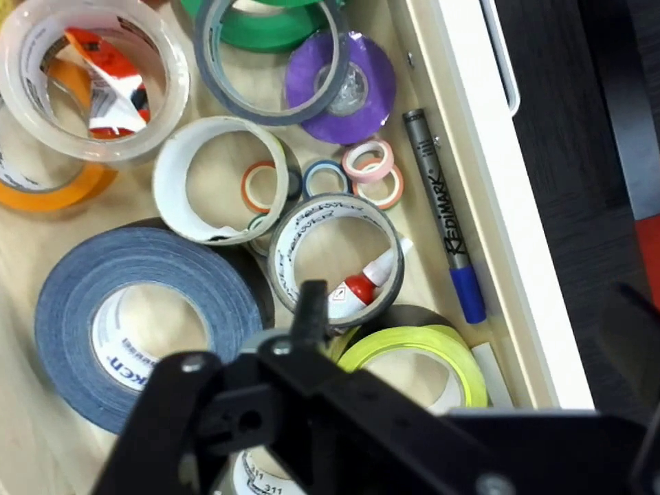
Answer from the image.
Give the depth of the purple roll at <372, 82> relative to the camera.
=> About 324 mm.
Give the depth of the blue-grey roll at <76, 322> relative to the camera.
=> About 340 mm.
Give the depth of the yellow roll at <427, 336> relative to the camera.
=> About 330 mm.
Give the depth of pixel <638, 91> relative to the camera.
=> About 922 mm.
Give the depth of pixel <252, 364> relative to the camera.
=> About 117 mm.
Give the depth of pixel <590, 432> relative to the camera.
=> About 89 mm.
